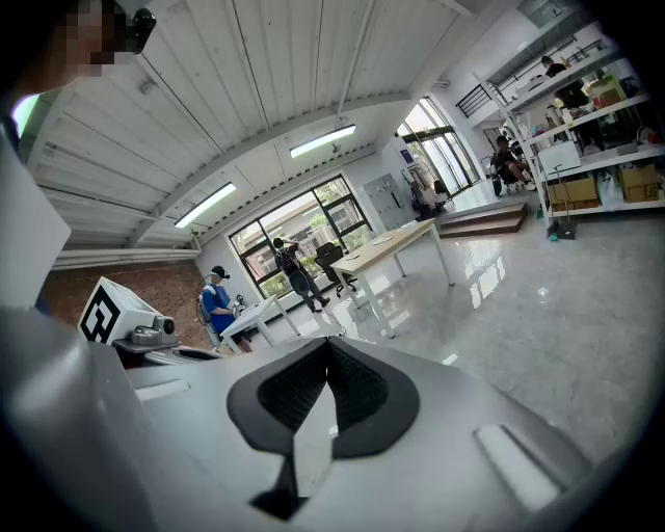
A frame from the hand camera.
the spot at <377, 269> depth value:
3.18 meters.
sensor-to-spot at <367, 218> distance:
4.01 meters.
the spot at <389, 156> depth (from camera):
3.83 meters.
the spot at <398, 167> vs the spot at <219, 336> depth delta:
2.06 meters.
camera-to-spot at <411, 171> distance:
3.59 meters.
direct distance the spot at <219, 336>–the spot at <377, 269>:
3.01 meters.
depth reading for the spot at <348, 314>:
2.10 meters.
